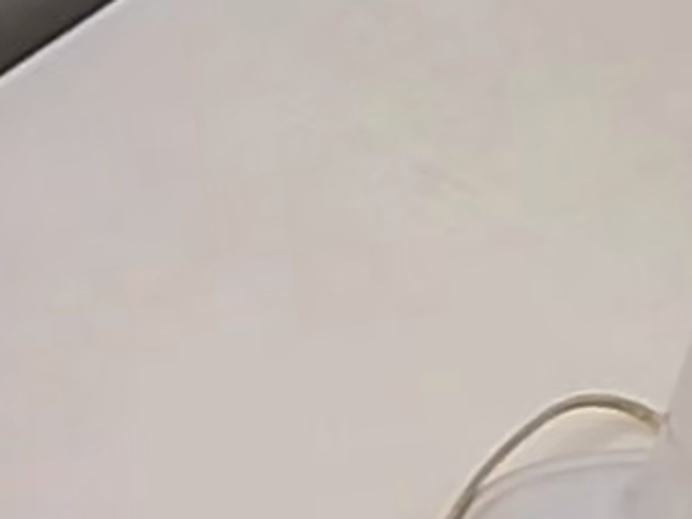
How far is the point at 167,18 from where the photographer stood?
68.5 centimetres

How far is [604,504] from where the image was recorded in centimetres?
42.2

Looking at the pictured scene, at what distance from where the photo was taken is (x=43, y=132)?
24.57 inches

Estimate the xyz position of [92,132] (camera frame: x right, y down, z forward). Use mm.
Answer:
(-103, -51, 625)

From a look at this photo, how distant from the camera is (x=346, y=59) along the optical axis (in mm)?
662

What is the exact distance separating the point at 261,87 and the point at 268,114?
0.065ft

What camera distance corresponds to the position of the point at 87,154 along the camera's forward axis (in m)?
0.616

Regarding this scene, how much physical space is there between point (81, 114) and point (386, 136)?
0.126 m

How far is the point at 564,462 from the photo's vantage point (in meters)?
0.438

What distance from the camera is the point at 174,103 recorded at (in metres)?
0.643

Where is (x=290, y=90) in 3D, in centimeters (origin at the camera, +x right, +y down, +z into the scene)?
(-2.3, -7.2, 64.8)

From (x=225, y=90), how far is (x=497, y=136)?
4.77 inches

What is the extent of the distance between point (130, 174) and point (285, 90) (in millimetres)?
84

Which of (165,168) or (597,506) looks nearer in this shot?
(597,506)

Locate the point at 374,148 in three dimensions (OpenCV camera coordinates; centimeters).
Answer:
(1.2, -4.5, 61.6)

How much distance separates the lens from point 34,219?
0.584m

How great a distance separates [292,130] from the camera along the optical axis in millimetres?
626

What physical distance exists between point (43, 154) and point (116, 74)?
59 mm

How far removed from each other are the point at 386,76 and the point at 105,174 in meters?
0.129
